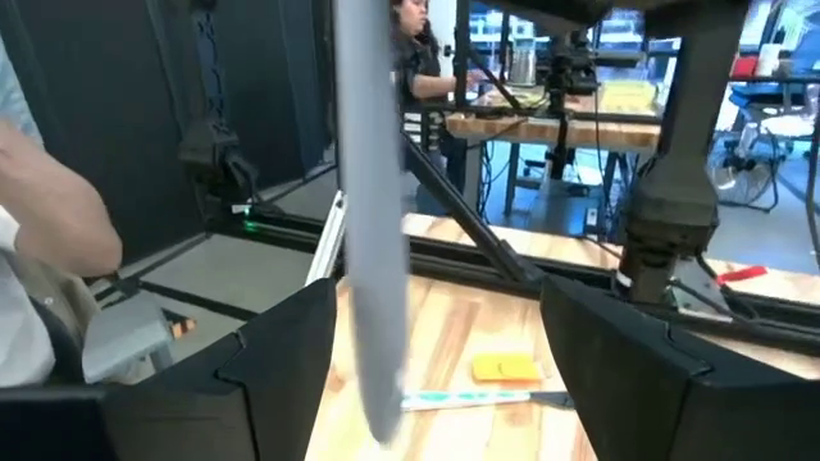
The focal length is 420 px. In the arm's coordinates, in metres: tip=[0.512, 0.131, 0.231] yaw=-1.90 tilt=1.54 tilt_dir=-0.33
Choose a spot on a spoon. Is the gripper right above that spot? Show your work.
Spoon: at (373, 258)
Where the gripper would land: below the picture
Gap right in the picture ≈ -0.019 m
Gap up in the picture ≈ -0.001 m
Picture right, in the arm's axes = (cos(yaw), sin(yaw)) = (cos(-1.90), sin(-1.90)) = (-0.323, -0.946)
Picture up, in the arm's axes = (-sin(yaw), cos(yaw)) = (0.946, -0.323)
Move = gap right × picture right + gap up × picture up = -0.019 × (-0.323, -0.946) + (-0.001) × (0.946, -0.323) = (0.005, 0.018) m
Goal = tip + move = (0.512, 0.131) + (0.005, 0.018) = (0.517, 0.149) m
Distance to move = √(0.005² + 0.018²) = 0.019 m
Lined up (within 0.02 m)? 0.019 < 0.02, so yes
